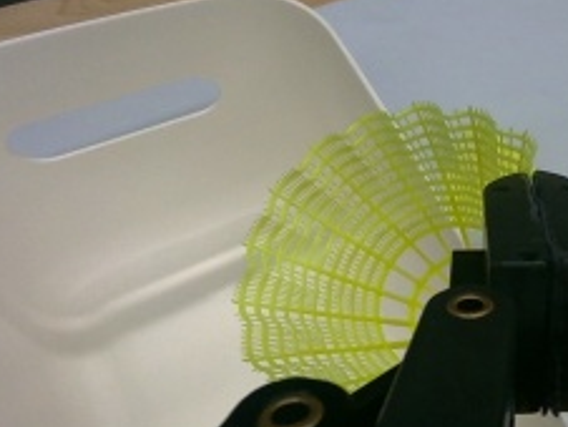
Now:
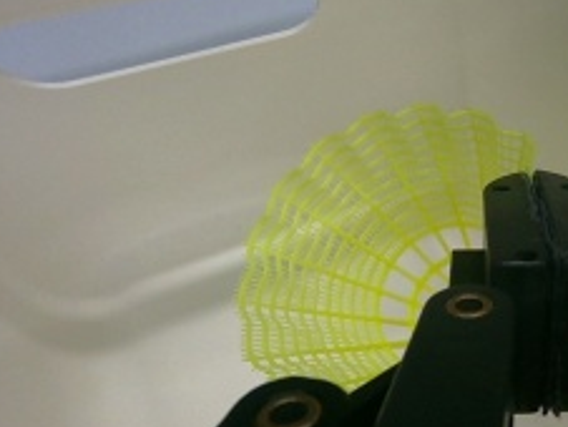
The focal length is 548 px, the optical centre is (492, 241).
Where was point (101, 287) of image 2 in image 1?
[81, 307]
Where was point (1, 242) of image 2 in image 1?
[9, 273]
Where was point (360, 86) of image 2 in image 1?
[260, 143]
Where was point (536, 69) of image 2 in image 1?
[356, 119]
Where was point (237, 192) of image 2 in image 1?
[180, 229]
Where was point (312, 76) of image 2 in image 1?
[224, 139]
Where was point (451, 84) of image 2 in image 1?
[322, 135]
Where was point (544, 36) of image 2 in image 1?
[353, 99]
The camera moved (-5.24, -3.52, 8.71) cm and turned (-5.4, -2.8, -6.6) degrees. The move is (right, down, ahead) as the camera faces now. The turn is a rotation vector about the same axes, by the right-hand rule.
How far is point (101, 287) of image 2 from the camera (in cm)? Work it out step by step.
In image 1: (81, 307)
Lens distortion: small
With the camera's turn undone = (81, 307) rotated by (5.4, 2.8, 6.6) degrees = (121, 209)
Parallax in y = 209 - 287 = -78 px
Pixels from centre = 209 - 241 = -32 px
Depth = (focal length × move down - pixels from centre × move ahead) / parallax = (548 × (-3.52) - (-32) × 8.71) / (-78) = (-1928.96 - (-278.72)) / (-78) = -1650.24 / (-78) = 21.2 cm
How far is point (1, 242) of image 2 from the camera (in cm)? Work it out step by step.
In image 1: (9, 273)
Lens distortion: too large to triangulate
Depth ≈ 17.8 cm
